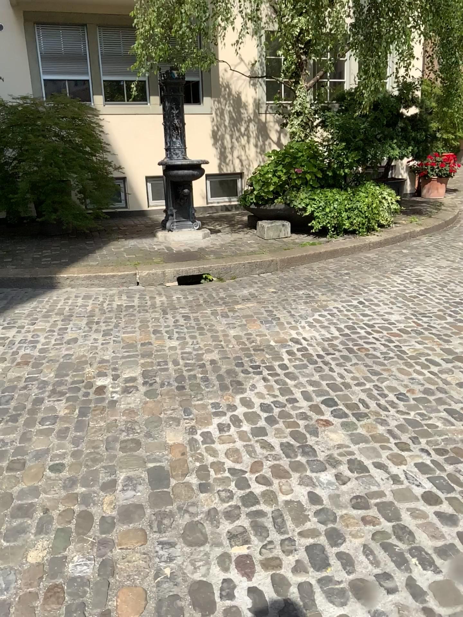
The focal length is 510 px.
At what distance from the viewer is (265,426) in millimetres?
2496

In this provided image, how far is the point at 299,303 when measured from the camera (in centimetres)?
455

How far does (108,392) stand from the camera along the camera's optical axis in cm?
286

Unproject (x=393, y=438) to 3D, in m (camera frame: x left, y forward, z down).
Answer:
(-0.74, 2.37, 0.61)

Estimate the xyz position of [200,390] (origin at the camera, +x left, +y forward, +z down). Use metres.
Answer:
(0.18, 2.89, 0.47)

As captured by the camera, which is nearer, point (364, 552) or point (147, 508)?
point (364, 552)

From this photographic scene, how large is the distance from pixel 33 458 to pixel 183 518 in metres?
0.80

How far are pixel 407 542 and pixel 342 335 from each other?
6.66ft

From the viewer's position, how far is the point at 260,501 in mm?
1970

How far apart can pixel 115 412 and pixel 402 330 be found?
2.20 meters

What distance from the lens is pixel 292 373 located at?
3068 millimetres

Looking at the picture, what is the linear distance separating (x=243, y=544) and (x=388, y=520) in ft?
1.77

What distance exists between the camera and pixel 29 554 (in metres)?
1.73

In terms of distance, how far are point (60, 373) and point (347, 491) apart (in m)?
1.90

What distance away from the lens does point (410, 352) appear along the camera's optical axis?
335 cm

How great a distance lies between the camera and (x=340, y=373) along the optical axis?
9.98 ft

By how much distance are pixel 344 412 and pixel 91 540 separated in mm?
1368

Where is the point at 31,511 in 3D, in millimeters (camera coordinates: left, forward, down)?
(761, 1941, 773)

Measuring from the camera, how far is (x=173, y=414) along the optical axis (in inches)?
103
